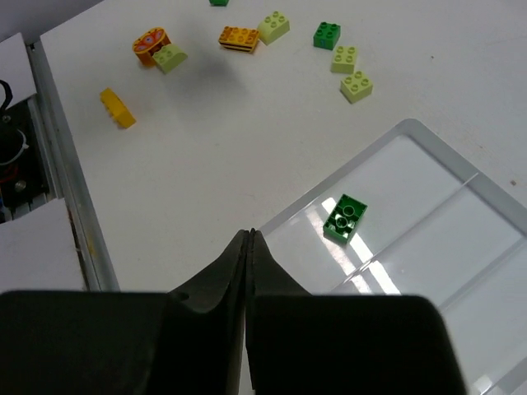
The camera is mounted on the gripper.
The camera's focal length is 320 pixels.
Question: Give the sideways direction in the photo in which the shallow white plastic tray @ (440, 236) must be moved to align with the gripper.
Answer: left

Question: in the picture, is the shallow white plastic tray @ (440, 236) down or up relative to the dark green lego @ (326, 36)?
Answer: down

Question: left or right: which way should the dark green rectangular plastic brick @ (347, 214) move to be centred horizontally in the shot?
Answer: left

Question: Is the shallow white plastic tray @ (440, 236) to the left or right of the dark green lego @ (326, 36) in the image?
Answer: right

